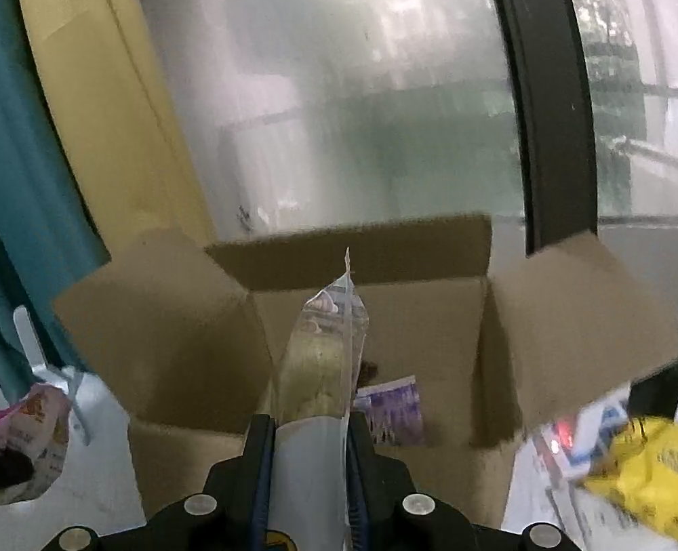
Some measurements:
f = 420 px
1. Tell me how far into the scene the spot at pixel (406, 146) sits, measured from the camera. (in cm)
43.0
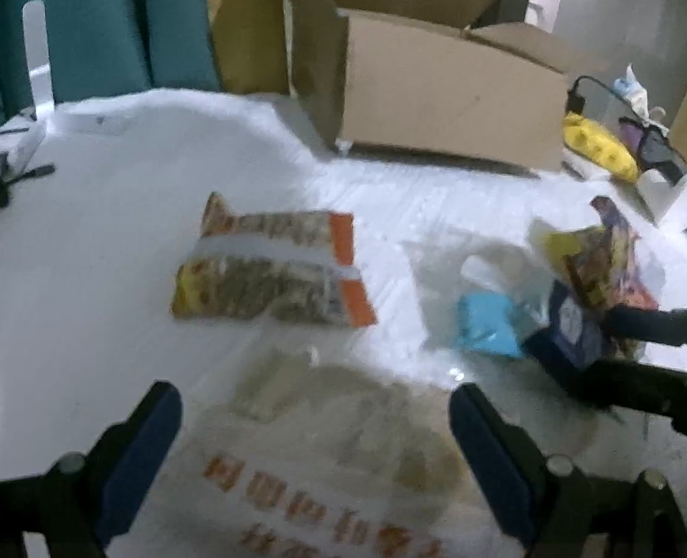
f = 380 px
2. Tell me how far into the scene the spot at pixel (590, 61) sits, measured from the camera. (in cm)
34.7
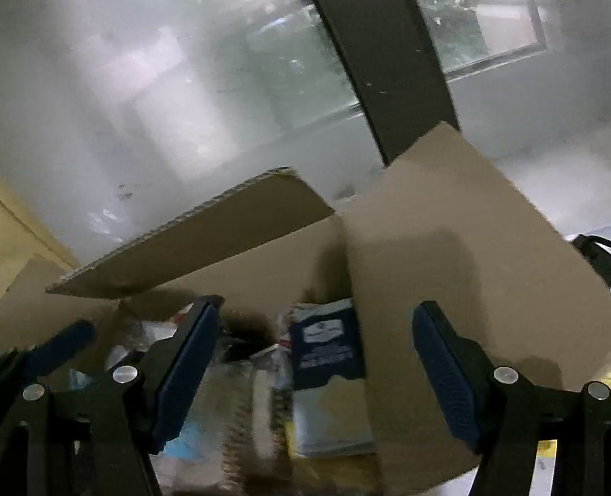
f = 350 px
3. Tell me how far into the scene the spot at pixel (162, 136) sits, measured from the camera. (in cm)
30.7
